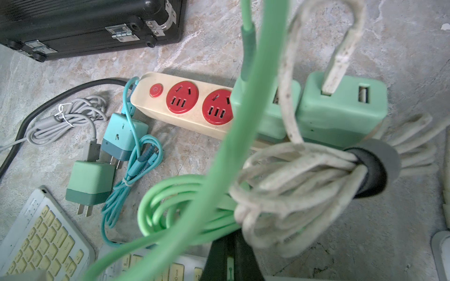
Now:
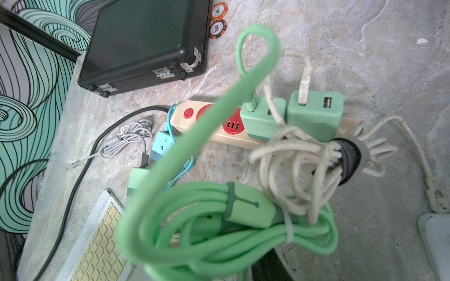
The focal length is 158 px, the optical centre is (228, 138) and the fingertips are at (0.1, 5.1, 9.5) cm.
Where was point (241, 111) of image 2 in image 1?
[232, 95]
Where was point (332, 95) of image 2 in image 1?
[371, 84]
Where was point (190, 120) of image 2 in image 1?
[159, 100]
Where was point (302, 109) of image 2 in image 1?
[326, 101]
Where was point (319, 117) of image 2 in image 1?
[351, 116]
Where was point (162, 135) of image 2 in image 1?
[117, 119]
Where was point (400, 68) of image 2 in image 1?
[421, 57]
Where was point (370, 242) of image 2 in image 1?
[376, 263]
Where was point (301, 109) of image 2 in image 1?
[326, 102]
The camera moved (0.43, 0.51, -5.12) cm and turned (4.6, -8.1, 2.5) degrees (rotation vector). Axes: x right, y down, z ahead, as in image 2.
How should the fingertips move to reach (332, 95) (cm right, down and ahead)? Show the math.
In image 1: (371, 84)
Lens distortion: small
With the camera's turn undone = (371, 84) rotated by (-4.6, 8.1, -2.5) degrees = (410, 83)
Shift in x = 410 - 332 = 78 px
Pixels from centre = 410 - 228 = 182 px
Depth = (focal length · move right - pixels from centre · move ahead) / shift = (158 · 0.43 - 182 · (-5.12)) / 78 = (67.94 - (-931.84)) / 78 = 999.78 / 78 = 12.8 cm
Right of the camera ≈ 8.4 cm
Down from the camera ≈ -3.3 cm
Offset = (right, down, depth) - fingertips = (8.4, -3.3, 12.8) - (0.1, 5.1, 9.5) = (8.3, -8.4, 3.3) cm
Between the fingers? no
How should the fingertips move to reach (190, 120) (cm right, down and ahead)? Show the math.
In image 1: (159, 100)
Lens distortion: small
With the camera's turn undone = (159, 100) rotated by (-4.6, 8.1, -2.5) degrees = (184, 117)
Shift in x = 184 - 190 = -6 px, too small to triangulate
Depth ≈ 23.4 cm
Right of the camera ≈ -5.6 cm
Down from the camera ≈ -2.5 cm
Offset = (right, down, depth) - fingertips = (-5.6, -2.5, 23.4) - (0.1, 5.1, 9.5) = (-5.7, -7.6, 13.9) cm
Between the fingers? no
